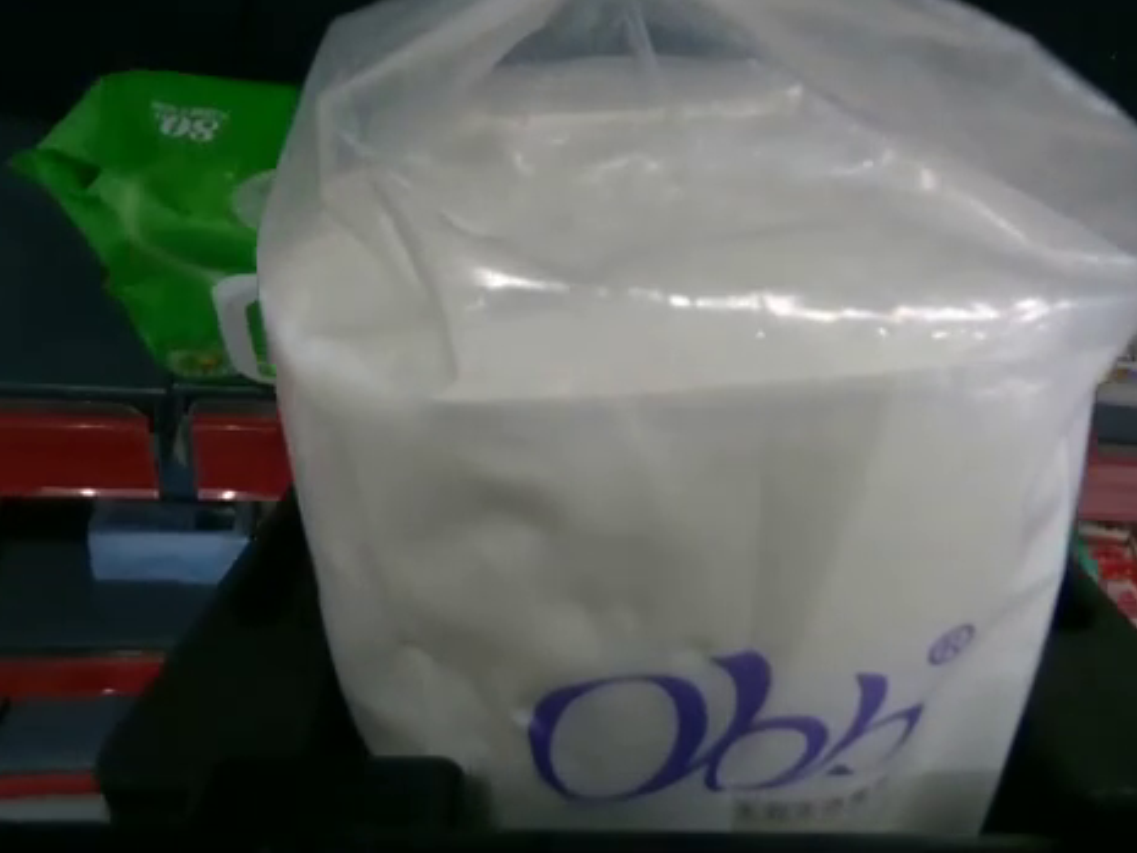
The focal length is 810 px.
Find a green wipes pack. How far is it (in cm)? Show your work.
Position in the image: (155, 164)
Endpoints: (136, 326), (160, 73)
Span in the image = sqrt((160 - 136)**2 + (326 - 73)**2) = 254 px
Physical span ~ 8.0 cm
Distance from the camera = focal length * physical span / span in the image = 810 * 8.0 / 254 = 25.5 cm
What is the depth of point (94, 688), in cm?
65.3
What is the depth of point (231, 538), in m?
0.66
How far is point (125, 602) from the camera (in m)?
0.66
